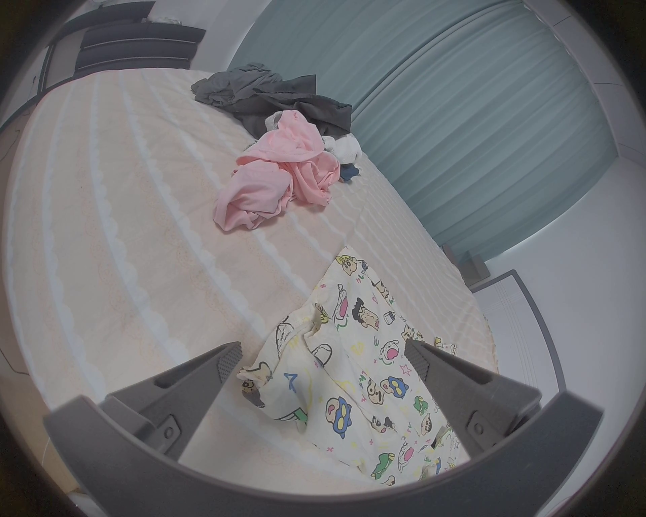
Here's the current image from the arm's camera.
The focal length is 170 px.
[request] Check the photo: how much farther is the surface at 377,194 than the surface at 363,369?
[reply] 48.3 centimeters
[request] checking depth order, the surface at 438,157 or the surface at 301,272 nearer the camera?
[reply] The surface at 301,272
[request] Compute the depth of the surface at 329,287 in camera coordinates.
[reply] 25.2 centimeters
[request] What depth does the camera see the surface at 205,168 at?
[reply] 21.7 centimeters
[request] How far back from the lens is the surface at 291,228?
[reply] 27.2 centimeters
